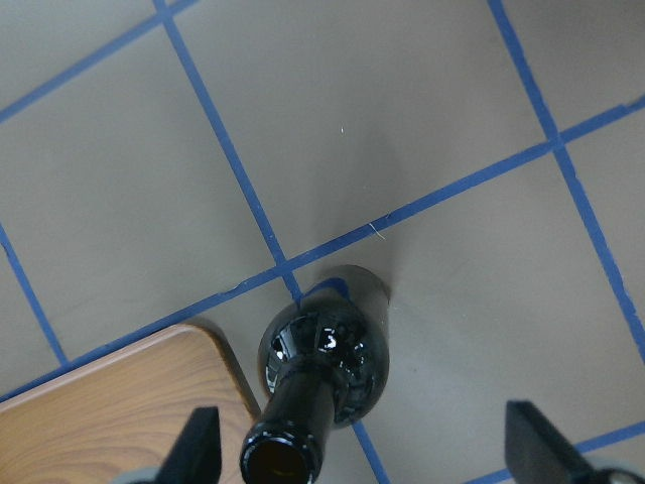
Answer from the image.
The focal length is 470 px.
Depth estimate for the bottle at column 327, row 363, please. Measure in centimetres. Digits only.
22.8
From where this photo was taken, how far away is the surface at column 132, row 107 in centimetres? Digits only.
41.4
Please report the distance between the lens and the surface at column 67, row 135. Measure in centimetres. Digits only.
42.7
Find the depth of the surface at column 224, row 387. Measure in centimetres. Digits only.
42.7
How far does the surface at column 279, row 203 lie from the point of view of this shot in centimetres? Digits only.
40.4
How far is the surface at column 467, row 213 from me, looking through this camera in centimetres? Digits only.
38.1
Tell me the distance from the camera to the surface at column 502, row 458. Measure in centimetres. Digits only.
39.8
From where this photo was taken, how far away is the surface at column 468, row 420 in centimetres? Digits only.
39.9
